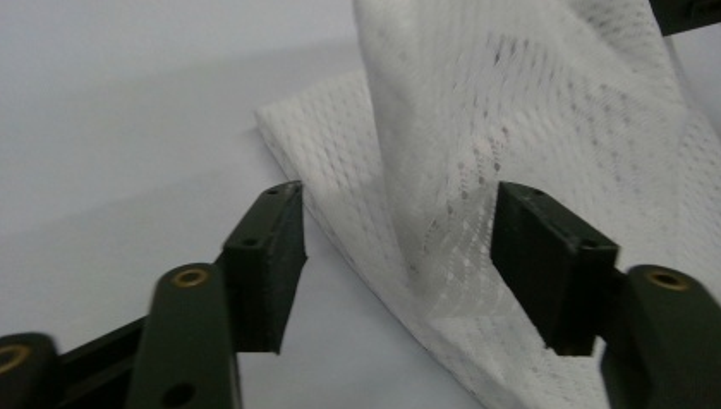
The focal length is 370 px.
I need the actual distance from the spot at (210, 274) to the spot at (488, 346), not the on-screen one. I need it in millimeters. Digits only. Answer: 124
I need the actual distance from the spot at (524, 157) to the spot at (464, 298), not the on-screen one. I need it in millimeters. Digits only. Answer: 70
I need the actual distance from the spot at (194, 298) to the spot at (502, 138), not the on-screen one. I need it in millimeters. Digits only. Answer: 140
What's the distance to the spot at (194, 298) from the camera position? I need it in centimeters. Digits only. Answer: 6.6
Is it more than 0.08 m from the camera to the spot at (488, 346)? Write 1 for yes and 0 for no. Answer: 1
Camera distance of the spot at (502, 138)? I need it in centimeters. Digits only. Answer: 16.2
